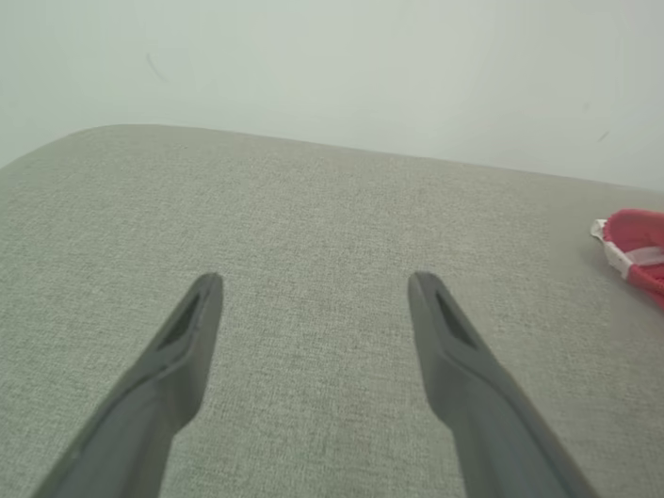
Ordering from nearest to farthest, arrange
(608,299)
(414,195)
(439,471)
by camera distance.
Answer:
1. (439,471)
2. (608,299)
3. (414,195)

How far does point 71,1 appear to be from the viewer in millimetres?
570

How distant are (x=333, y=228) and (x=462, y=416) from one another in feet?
0.760

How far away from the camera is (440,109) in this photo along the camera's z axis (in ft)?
1.944

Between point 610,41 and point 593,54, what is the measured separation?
20 millimetres

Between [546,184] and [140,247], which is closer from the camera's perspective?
[140,247]

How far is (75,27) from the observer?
58.6 centimetres

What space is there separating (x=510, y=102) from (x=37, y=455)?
1.944ft

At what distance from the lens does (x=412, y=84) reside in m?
0.581

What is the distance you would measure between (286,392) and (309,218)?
14.2cm

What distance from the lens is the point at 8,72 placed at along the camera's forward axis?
62.3 cm

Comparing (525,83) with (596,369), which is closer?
(596,369)

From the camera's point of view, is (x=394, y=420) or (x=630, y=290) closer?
(x=394, y=420)

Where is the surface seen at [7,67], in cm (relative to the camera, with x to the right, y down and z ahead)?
(-45.6, -25.7, 61.9)

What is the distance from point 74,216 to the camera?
30.5 centimetres

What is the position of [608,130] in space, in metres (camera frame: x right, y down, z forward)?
(0.343, -0.147, 0.583)

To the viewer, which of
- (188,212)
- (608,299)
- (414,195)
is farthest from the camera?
(414,195)

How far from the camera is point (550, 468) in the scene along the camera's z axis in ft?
0.205

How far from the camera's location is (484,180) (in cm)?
41.1

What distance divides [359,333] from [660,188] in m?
0.574

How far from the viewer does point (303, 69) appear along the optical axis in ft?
1.917

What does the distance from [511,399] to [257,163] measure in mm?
350

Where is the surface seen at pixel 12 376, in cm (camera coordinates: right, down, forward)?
(-14.6, 5.8, 19.6)
